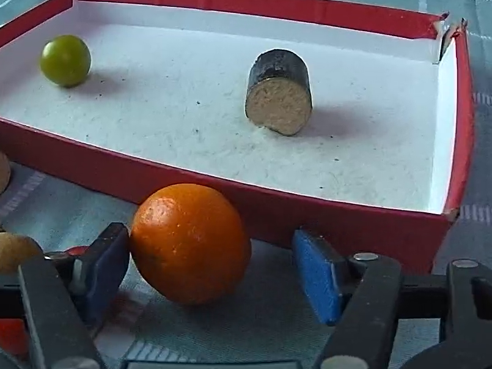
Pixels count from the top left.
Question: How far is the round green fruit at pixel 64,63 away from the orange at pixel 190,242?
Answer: About 199 millimetres.

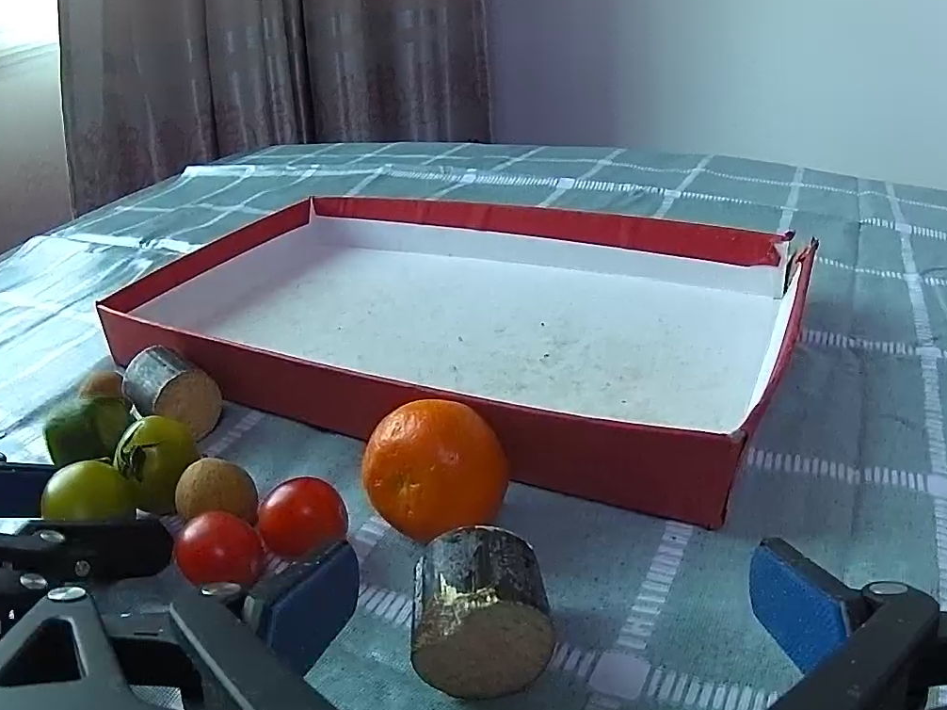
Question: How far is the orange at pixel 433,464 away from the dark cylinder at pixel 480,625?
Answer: About 60 millimetres.

